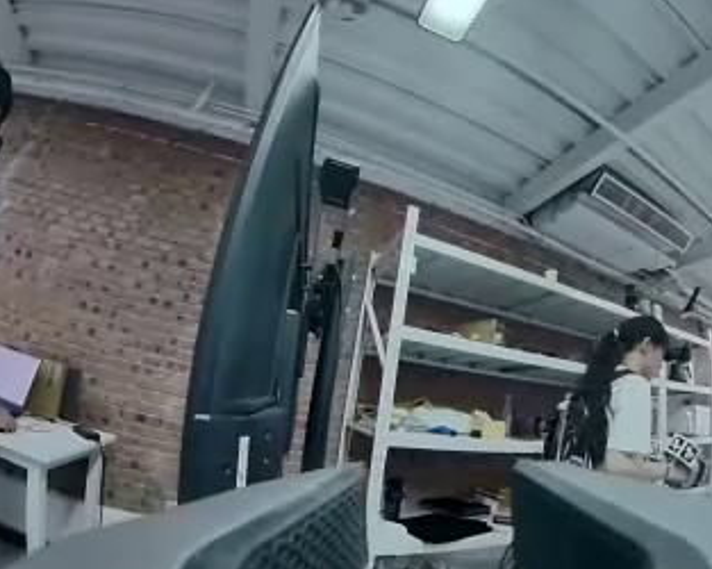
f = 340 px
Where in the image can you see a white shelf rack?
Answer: 462,349
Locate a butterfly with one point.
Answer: No butterfly in view, so I can't say.
